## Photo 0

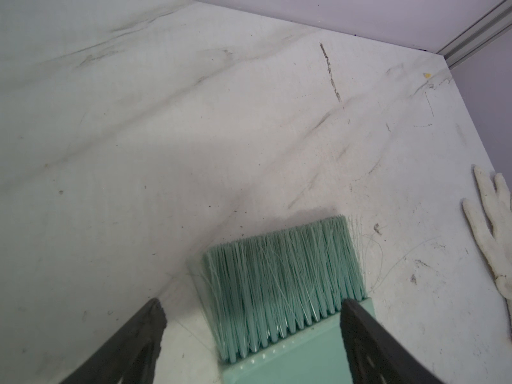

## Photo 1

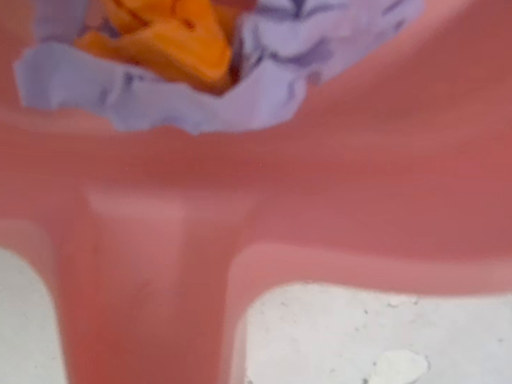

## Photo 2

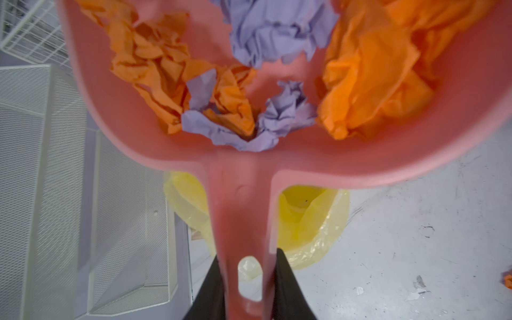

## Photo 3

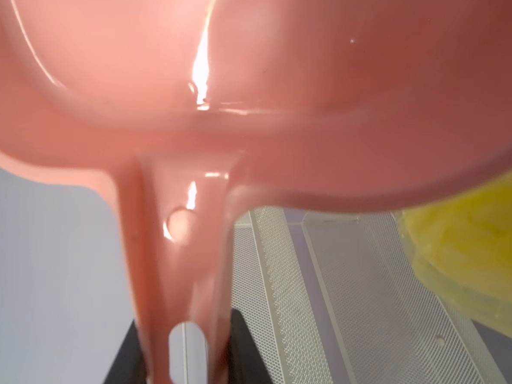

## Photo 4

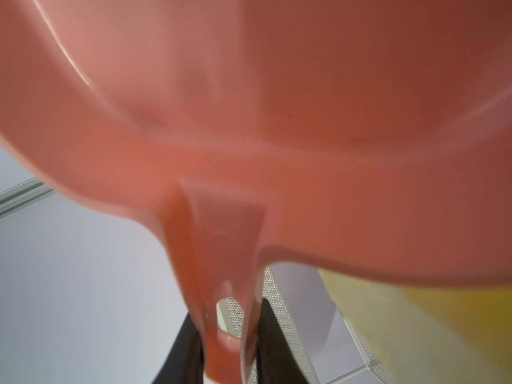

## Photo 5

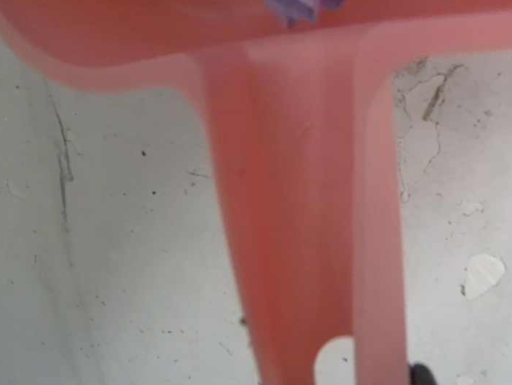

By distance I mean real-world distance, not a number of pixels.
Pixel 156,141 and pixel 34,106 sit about 2.4 in from each other.
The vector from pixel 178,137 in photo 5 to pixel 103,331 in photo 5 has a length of 5.1 in.
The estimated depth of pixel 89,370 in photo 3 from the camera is 14.0 in.
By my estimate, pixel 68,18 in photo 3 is 2.5 in from the camera.
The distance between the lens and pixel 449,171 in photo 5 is 5.4 in.
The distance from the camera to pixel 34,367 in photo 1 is 6.1 in.
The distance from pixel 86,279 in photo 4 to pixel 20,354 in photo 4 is 6.5 in.
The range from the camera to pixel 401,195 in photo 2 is 14.0 in.
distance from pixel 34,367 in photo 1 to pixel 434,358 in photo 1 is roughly 5.0 in
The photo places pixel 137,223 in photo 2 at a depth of 16.3 in.
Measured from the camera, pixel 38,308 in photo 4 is 14.5 in away.
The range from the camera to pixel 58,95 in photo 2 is 9.1 in.
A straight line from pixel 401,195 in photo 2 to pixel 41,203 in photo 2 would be 21.7 in long.
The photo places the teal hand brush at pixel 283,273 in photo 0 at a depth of 5.9 in.
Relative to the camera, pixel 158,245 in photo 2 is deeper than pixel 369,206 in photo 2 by 2.7 in.
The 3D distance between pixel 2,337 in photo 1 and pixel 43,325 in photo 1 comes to 0.8 in.
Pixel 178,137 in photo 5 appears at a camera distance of 7.3 in.
